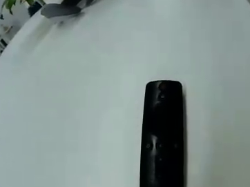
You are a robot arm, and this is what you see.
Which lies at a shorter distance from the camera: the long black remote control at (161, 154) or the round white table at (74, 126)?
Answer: the long black remote control
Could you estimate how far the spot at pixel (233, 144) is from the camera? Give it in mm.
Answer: 104 mm
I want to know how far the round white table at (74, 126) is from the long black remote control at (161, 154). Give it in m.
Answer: 0.111 m
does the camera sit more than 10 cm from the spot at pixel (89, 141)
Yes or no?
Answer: yes
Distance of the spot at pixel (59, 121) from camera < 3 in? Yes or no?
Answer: no
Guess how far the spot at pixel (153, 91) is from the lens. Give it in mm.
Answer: 133 mm
